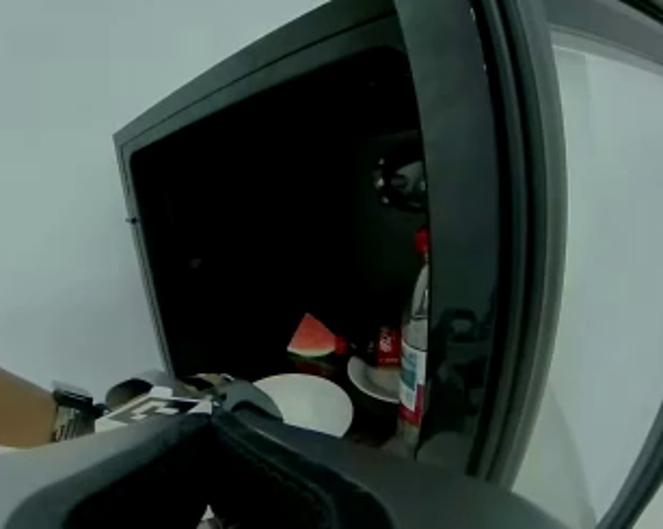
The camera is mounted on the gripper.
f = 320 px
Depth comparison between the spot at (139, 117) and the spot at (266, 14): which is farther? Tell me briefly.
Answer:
The spot at (266, 14), I'd say.
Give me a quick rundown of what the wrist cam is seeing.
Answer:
The camera looks into a dark, open compartment that resembles a microwave or small oven. Inside or near its opening are white dishes, a watermelon slice, a red-capped bottle and a small red item. Dark gripper parts fill the bottom edge, with a pale wall behind.
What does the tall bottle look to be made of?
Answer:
It looks like clear plastic.
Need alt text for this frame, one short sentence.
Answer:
A gripper's view into a dark open compartment with food and dishes in it.
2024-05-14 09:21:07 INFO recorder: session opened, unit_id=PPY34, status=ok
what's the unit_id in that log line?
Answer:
PPY34
